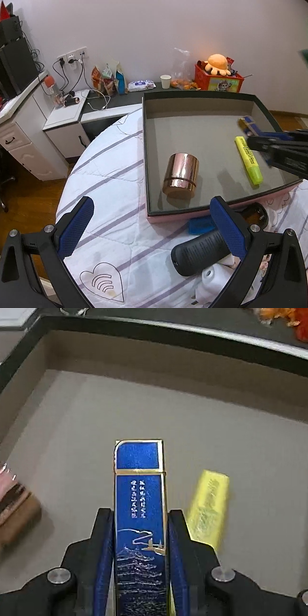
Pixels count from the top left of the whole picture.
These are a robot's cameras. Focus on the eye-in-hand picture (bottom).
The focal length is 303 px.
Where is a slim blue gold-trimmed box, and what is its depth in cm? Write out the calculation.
Location: (141, 529)
Opposite edges: (114, 540), (166, 539)
Apparent span = √((166 - 114)² + (540 - 539)²) = 52 px
Real span ≈ 1.8 cm
Distance = focal length × real span / apparent span = 303 × 1.8 / 52 = 10.5 cm
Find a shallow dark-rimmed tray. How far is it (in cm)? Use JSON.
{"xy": [193, 402], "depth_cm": 26.6}
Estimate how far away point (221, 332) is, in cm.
80.5
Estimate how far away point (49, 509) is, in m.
0.22
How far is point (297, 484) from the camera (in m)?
0.22
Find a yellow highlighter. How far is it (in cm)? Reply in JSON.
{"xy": [210, 500], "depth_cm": 20.3}
